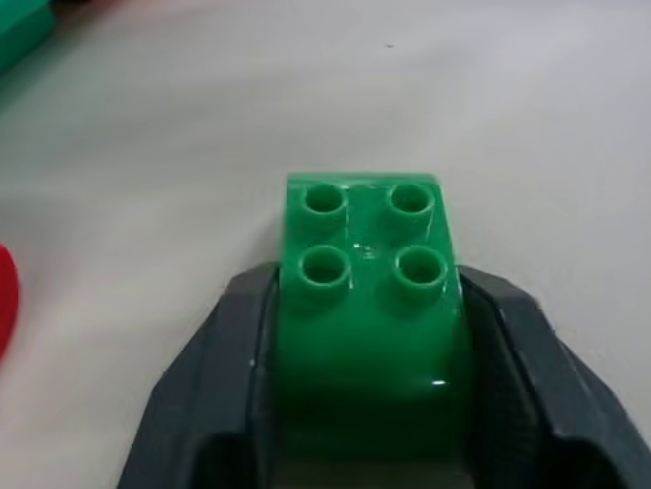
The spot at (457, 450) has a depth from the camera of 8 cm.
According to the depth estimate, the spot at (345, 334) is 7 cm from the camera.
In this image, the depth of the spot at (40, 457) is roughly 9 cm.
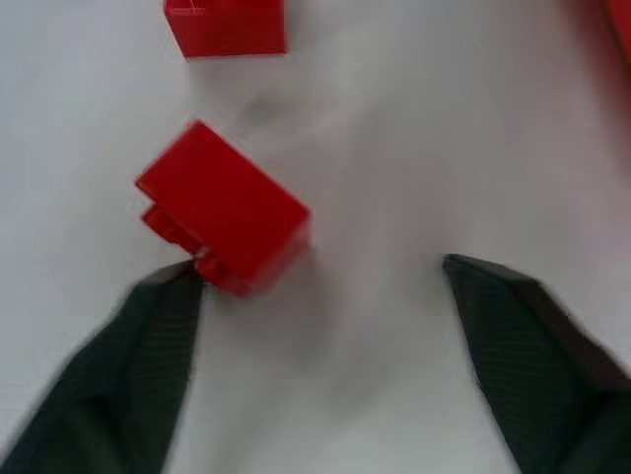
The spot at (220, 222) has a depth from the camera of 8 cm.
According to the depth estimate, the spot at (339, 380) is 10 cm from the camera.
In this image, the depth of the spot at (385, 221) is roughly 11 cm.
